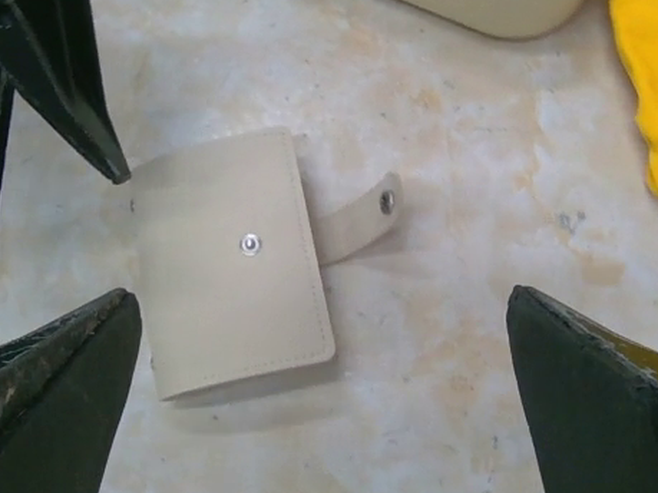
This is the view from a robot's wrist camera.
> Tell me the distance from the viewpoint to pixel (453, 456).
0.253m
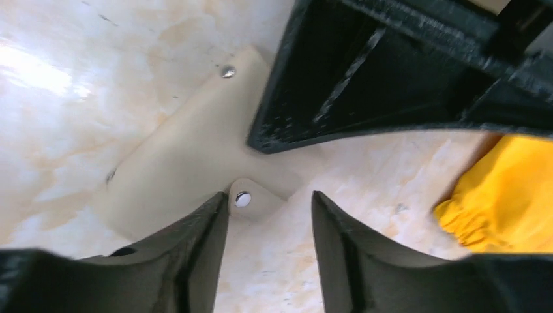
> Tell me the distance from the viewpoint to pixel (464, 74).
0.086m
